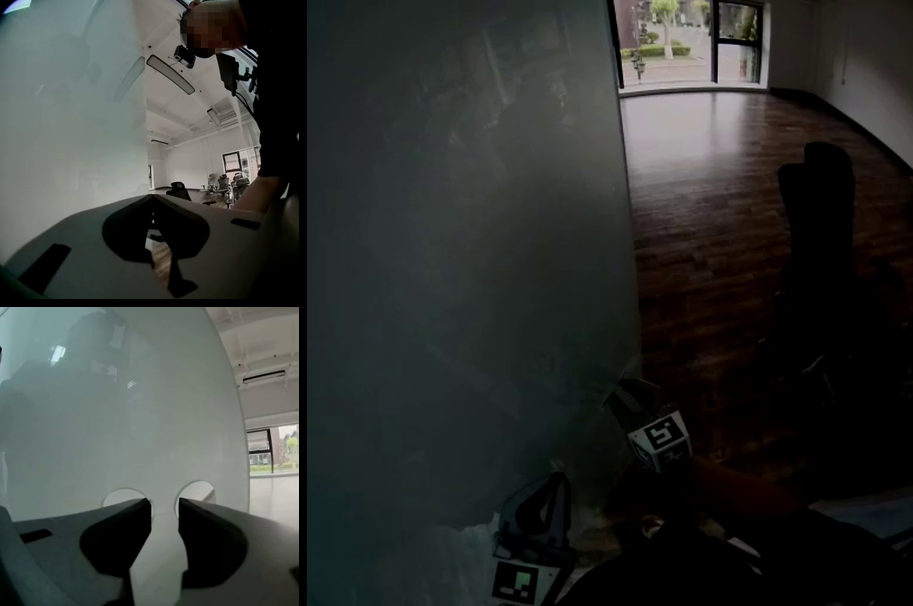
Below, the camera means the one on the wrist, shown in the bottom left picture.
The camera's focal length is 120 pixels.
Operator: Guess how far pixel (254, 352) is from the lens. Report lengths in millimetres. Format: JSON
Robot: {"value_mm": 1656}
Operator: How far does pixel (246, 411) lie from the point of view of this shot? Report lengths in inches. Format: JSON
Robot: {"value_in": 122.6}
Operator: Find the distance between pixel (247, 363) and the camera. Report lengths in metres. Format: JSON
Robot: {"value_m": 2.093}
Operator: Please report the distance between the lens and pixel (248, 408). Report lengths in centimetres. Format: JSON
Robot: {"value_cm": 305.6}
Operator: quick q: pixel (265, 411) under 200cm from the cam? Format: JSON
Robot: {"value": false}
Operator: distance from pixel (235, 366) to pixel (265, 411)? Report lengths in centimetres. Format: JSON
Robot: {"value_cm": 179.8}
